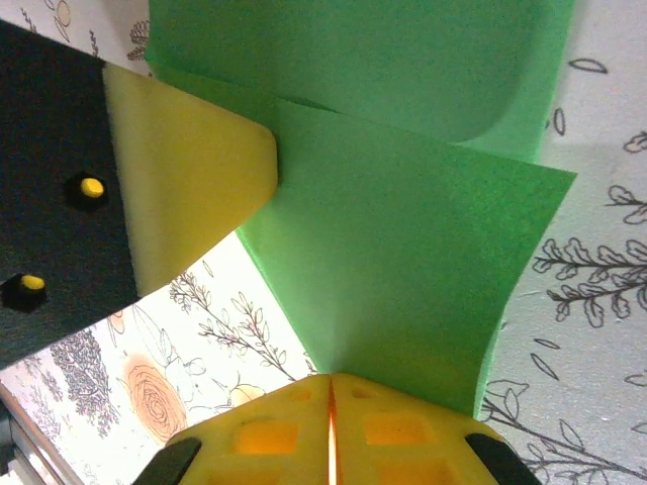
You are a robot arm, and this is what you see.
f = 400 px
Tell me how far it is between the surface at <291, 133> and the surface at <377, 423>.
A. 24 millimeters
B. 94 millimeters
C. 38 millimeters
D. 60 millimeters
D. 60 millimeters
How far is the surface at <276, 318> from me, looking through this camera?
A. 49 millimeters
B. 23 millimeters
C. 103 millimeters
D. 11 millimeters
C. 103 millimeters
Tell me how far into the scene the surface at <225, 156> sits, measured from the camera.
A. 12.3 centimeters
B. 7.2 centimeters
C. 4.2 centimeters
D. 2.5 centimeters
B. 7.2 centimeters
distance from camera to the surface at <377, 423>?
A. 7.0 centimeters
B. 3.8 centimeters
A. 7.0 centimeters
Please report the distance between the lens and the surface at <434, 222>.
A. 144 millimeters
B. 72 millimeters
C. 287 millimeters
B. 72 millimeters
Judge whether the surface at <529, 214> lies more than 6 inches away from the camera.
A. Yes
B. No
B. No
